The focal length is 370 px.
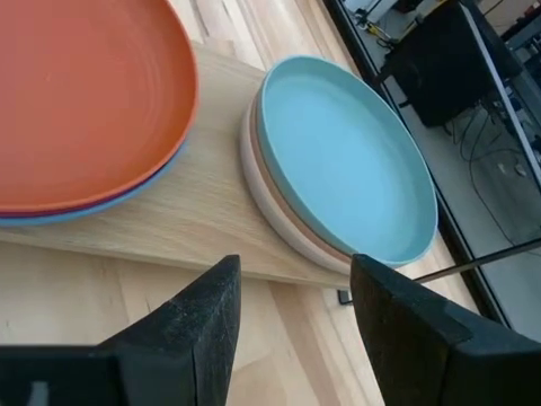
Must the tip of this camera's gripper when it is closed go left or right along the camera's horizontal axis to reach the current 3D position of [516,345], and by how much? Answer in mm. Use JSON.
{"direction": "right", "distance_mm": 29}

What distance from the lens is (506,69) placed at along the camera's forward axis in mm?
2136

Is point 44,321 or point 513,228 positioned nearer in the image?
point 44,321

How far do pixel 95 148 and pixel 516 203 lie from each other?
3.114 meters

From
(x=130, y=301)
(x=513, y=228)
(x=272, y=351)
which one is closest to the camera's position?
(x=130, y=301)

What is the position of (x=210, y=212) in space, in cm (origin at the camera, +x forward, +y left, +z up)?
(24.5, 4.1, -0.6)

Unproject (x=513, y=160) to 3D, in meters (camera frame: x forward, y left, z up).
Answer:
(2.750, -1.836, 0.319)

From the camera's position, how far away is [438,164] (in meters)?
2.330

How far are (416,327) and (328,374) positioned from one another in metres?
0.251

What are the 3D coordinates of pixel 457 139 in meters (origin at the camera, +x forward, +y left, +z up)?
(2.663, -1.363, 0.465)

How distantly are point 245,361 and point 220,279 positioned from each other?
0.654 ft

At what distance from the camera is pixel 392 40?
9.053 ft

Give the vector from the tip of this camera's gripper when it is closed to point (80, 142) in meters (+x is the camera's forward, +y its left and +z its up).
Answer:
(0.089, 0.114, 0.052)

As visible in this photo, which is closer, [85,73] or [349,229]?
[85,73]

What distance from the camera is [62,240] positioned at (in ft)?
0.616

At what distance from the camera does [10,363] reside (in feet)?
0.111

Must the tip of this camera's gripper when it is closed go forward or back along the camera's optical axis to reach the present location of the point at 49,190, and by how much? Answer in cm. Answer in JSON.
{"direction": "forward", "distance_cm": 6.6}

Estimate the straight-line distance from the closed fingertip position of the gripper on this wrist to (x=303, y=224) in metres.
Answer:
0.129

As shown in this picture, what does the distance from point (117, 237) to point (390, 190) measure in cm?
23.0

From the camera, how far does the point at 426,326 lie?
6.5 centimetres

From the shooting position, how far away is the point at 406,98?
2357 mm

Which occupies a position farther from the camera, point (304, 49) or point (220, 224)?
point (304, 49)

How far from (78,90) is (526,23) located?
2936 mm

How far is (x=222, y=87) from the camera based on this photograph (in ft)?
1.001

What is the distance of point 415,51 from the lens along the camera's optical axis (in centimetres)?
222.9

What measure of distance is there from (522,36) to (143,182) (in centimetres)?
293.7

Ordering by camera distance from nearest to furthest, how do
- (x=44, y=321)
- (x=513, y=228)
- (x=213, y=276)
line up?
(x=213, y=276)
(x=44, y=321)
(x=513, y=228)
